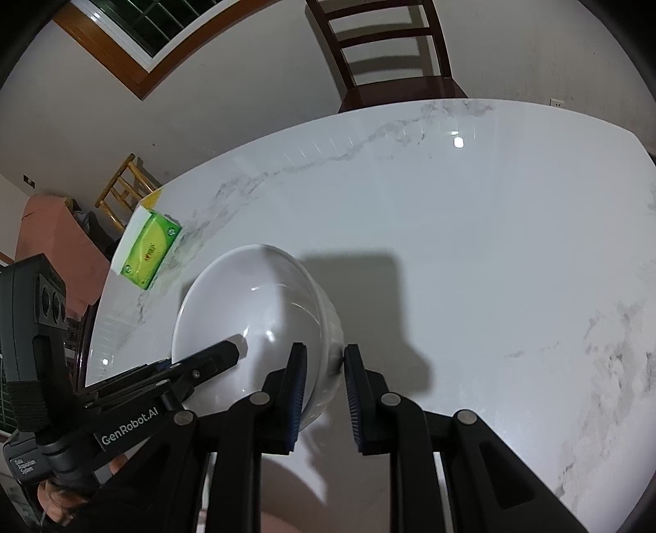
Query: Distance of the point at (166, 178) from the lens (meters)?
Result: 1.202 m
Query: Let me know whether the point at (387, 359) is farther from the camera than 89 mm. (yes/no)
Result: yes
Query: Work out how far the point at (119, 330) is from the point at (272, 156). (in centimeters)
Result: 46.2 cm
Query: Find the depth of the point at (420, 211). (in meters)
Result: 0.221 m
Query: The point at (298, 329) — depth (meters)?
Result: 0.162 m
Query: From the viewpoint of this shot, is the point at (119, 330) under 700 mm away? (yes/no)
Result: yes
